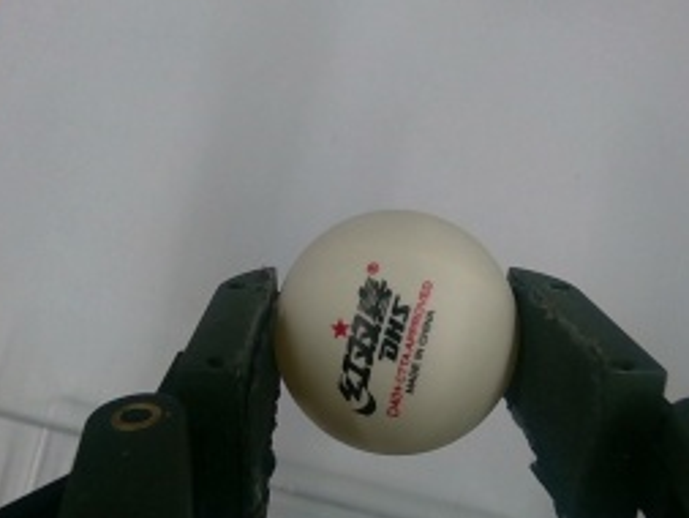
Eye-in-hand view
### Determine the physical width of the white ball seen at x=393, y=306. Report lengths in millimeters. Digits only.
33

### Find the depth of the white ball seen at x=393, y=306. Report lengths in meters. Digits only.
0.072

